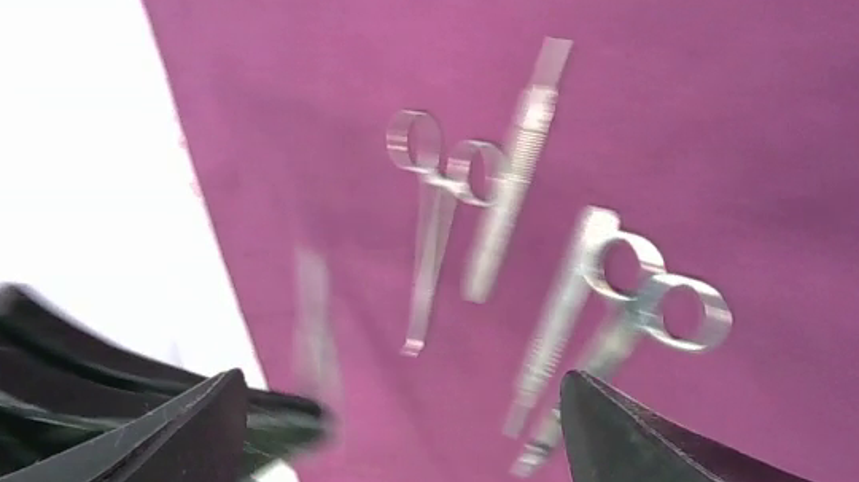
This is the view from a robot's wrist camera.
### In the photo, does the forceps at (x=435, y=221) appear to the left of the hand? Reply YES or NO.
NO

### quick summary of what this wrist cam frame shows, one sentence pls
Several silvery surgical-looking instruments, some with finger rings and some slim and straight, lie on a magenta surface with dark gripper parts at the bottom and left edges and a bright white area at the left.

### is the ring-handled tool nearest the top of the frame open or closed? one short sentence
It looks closed, with its two arms lying together.

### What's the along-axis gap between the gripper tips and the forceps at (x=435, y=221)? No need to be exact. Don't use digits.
Fourteen centimetres

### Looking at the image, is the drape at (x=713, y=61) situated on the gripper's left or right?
Right

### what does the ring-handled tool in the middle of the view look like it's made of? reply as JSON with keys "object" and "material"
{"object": "ring-handled tool", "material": "metal"}

